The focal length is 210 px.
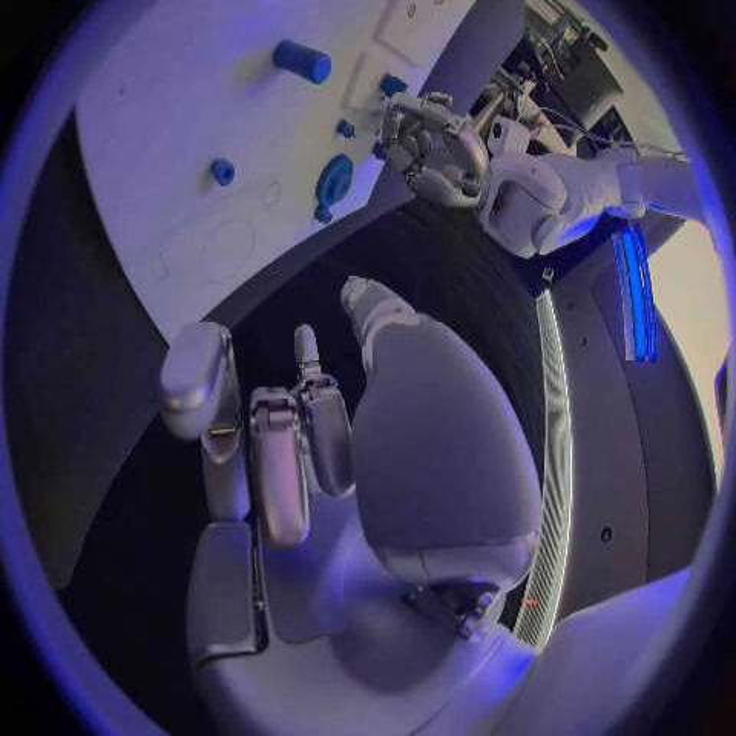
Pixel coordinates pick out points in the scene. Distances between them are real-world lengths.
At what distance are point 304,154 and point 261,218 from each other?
2.78 inches

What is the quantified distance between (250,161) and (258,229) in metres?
0.074

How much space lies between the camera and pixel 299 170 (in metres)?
0.179

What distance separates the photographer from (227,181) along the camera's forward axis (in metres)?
0.096

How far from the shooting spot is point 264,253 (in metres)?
0.232

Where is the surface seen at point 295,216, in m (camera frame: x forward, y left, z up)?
(0.234, 0.086, 0.155)

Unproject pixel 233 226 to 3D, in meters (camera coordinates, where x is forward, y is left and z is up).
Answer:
(0.157, 0.121, 0.107)

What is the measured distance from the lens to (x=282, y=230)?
9.21 inches

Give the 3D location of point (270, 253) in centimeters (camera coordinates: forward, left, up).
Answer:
(24.4, 12.1, 12.0)

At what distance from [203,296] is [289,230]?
0.130 m

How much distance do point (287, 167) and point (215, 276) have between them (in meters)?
0.116

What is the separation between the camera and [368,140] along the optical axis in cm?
22.8

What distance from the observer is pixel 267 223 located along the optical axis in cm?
19.8

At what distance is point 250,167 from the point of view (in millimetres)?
127

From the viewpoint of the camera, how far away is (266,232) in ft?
0.677

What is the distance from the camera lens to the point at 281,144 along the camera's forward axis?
133 millimetres
